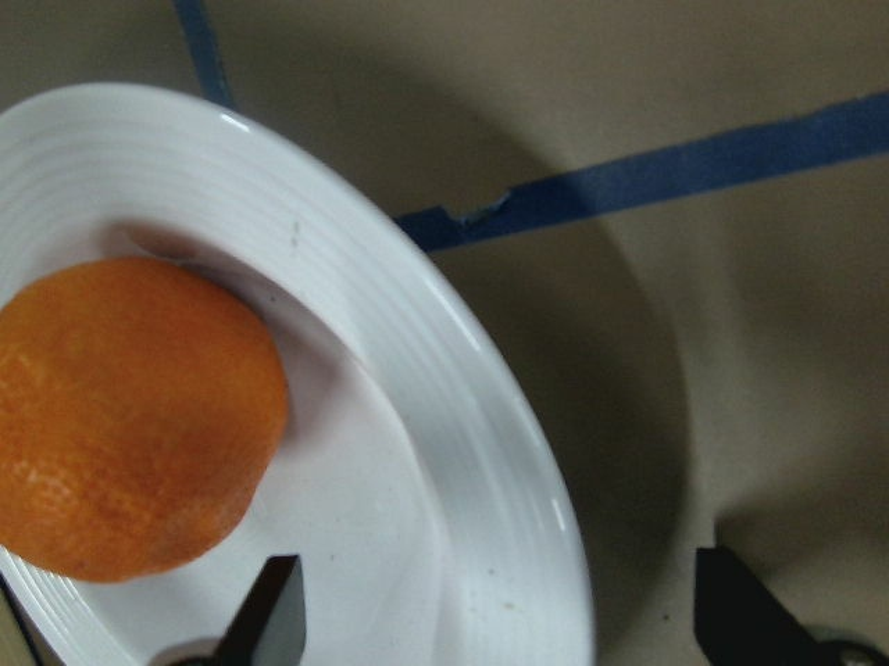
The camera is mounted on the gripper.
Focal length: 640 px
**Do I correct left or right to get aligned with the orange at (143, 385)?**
left

